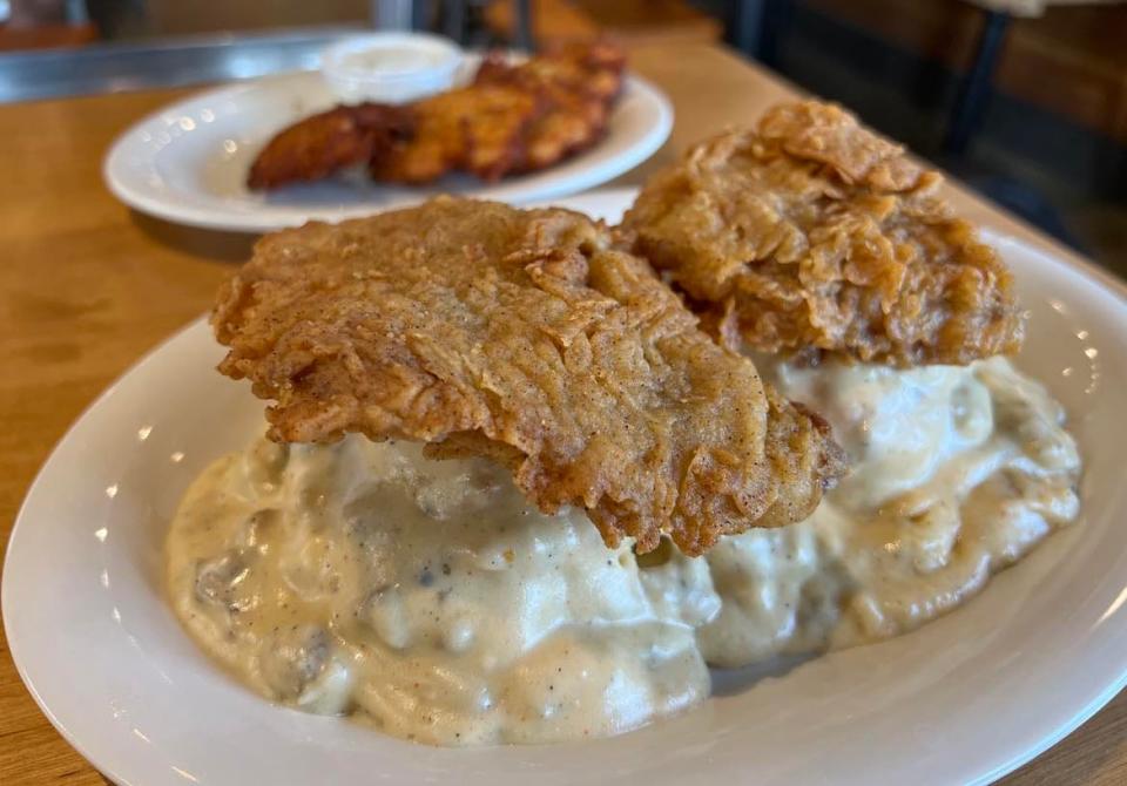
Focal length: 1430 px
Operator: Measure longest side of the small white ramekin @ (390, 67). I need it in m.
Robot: 0.061 m
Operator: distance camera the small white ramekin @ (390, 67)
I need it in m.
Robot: 0.623 m
